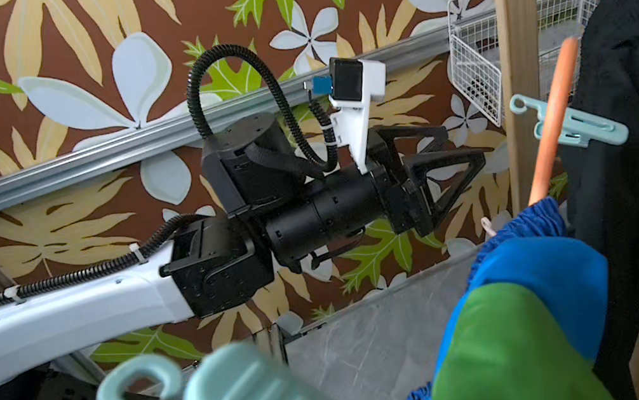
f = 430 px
Estimate the distance from the camera to the spot at [611, 28]. Tell me briefly.
It's roughly 11.4 in from the lens.
Estimate the camera's range to the spot at [43, 11]. Tell me briefly.
Depth: 23.4 in.
please estimate depth for the spot at [412, 98]
Tell me briefly.
The camera is 28.7 in from the spot at [412, 98].
How far does the spot at [601, 100] lie from the point of view of this shot? Tell me briefly.
That's 10.7 in.
Where along the depth axis is the spot at [186, 272], counting from the camera? Tell me briefly.
15.3 in, roughly.
Estimate depth: the spot at [356, 113]. Tell me briefly.
The depth is 15.0 in.
